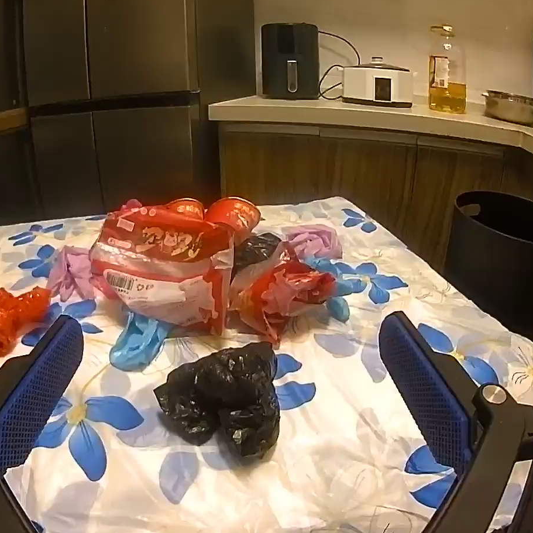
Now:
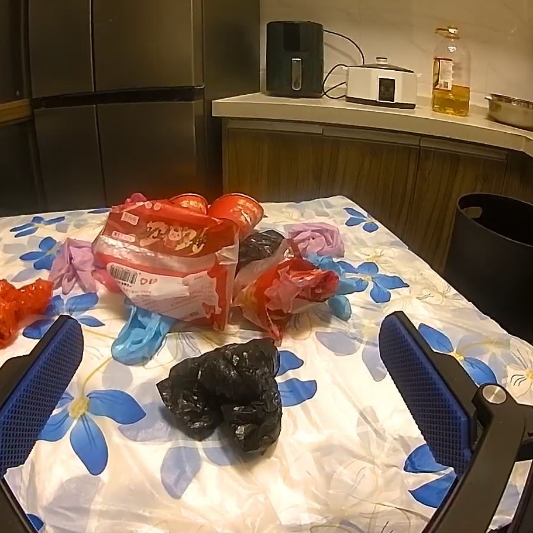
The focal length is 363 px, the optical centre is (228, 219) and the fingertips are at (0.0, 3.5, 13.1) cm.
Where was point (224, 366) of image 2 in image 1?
[220, 370]
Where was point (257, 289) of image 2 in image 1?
[253, 293]
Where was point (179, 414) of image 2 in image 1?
[177, 419]
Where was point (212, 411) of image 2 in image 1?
[209, 416]
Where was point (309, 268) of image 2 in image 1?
[305, 270]
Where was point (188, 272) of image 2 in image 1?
[184, 278]
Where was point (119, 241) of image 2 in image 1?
[115, 248]
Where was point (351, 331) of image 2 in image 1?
[350, 333]
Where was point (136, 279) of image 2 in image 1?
[133, 286]
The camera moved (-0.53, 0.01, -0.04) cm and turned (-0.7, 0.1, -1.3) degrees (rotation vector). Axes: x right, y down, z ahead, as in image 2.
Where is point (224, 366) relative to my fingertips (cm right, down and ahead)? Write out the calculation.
In image 1: (220, 370)
Lens distortion: small
Without the rotation = (220, 370) rotated by (0.7, -0.1, 1.3) degrees = (216, 365)
Shift in x = 216 - 224 = -8 px, too small to triangulate
Estimated depth ~ 23.1 cm
Right of the camera ~ -0.3 cm
Down from the camera ~ 9.9 cm
Offset = (right, down, depth) - fingertips = (-0.3, 9.9, 23.1) - (0.0, 3.5, 13.1) = (-0.3, 6.4, 10.0) cm
Between the fingers? no
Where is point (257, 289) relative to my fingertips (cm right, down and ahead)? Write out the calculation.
In image 1: (253, 293)
Lens distortion: small
Without the rotation = (253, 293) rotated by (0.7, -0.1, 1.3) degrees = (251, 289)
Shift in x = 251 - 257 = -6 px, too small to triangulate
Estimated depth ~ 32.8 cm
Right of the camera = (x - centre x) * depth / focal length = (257 - 228) * 32.8 / 363 = 2.6 cm
Down from the camera = (y - centre y) * depth / focal length = (289 - 219) * 32.8 / 363 = 6.3 cm
Offset = (right, down, depth) - fingertips = (2.6, 6.3, 32.8) - (0.0, 3.5, 13.1) = (2.6, 2.8, 19.7) cm
Between the fingers? no
